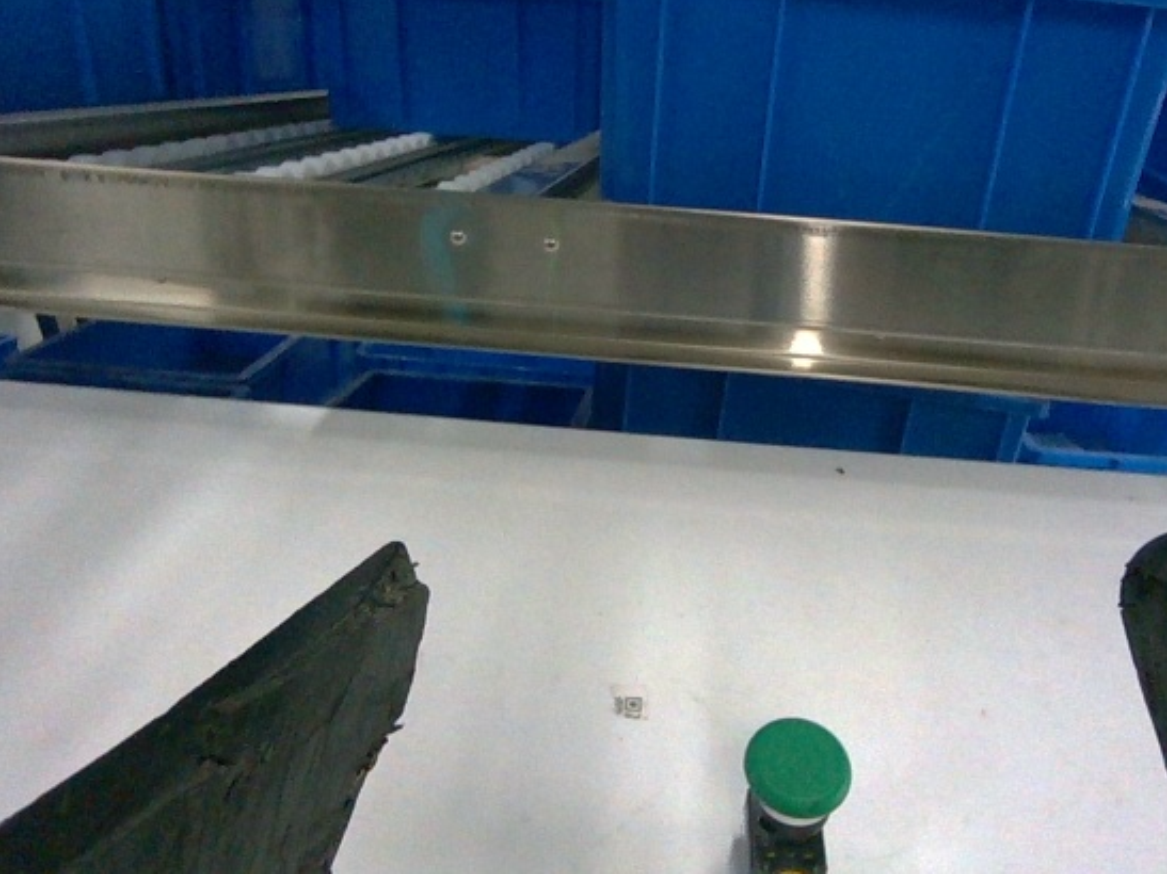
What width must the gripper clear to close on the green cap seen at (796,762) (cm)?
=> About 3.7 centimetres, judging by the image.
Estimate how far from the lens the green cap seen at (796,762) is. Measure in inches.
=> Estimated at 11.9 inches.
